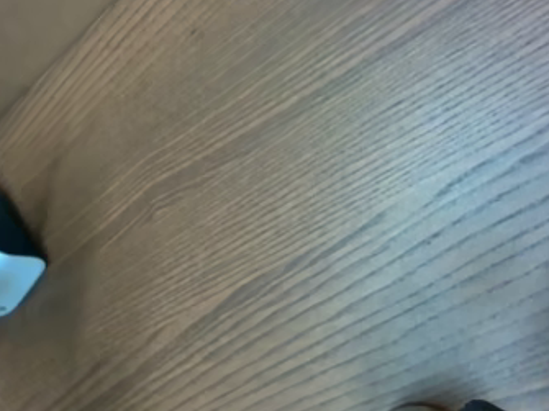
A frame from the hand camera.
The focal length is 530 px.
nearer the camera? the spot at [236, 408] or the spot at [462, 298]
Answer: The spot at [462, 298]
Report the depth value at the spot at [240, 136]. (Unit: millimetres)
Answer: 375 millimetres
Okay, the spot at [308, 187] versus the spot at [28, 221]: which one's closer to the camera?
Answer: The spot at [308, 187]
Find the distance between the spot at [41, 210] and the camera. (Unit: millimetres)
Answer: 462 millimetres
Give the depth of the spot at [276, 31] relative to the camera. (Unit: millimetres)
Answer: 363 millimetres
